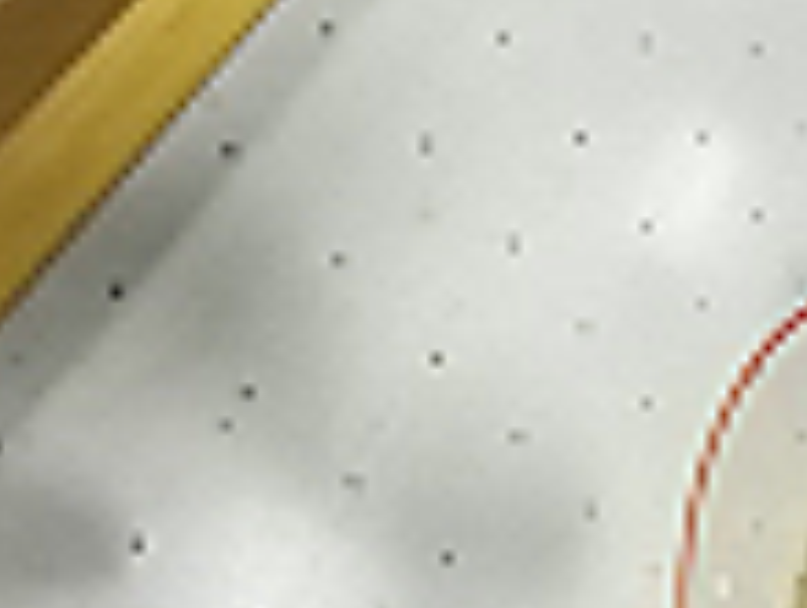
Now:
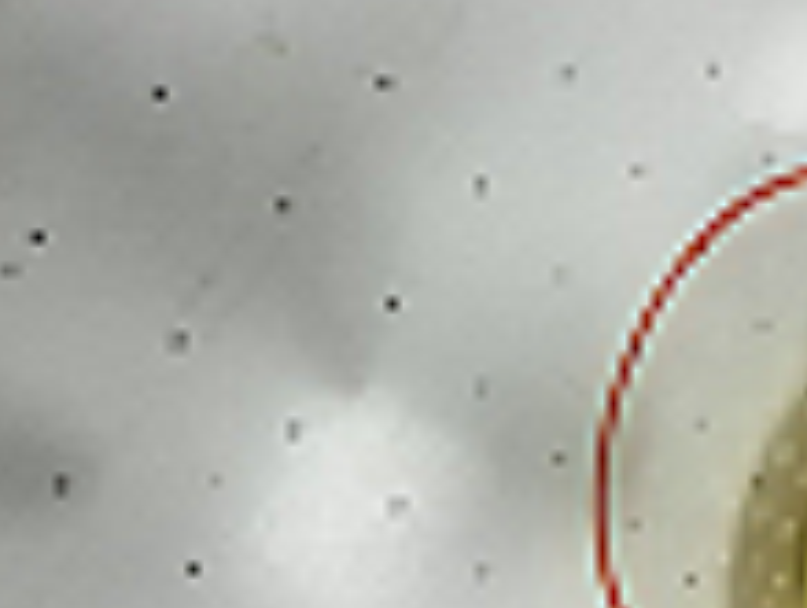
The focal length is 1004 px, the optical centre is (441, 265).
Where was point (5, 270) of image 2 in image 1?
[218, 428]
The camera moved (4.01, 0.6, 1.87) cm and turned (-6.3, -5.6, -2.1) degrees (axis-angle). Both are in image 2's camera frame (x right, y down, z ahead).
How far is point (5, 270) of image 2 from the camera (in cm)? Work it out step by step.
In image 1: (218, 428)
Lens distortion: small
With the camera's turn undone = (218, 428) rotated by (6.3, 5.6, 2.1) degrees = (317, 308)
Parallax in x = 317 − 5 = 312 px
Pixels from centre = 317 − 441 = -124 px
Depth = (focal length × move right − pixels from centre × move ahead) / parallax = (1004 × 4.01 − (-124) × 1.87) / 312 = (4026.04 − (-231.88)) / 312 = 4257.92 / 312 = 13.6 cm
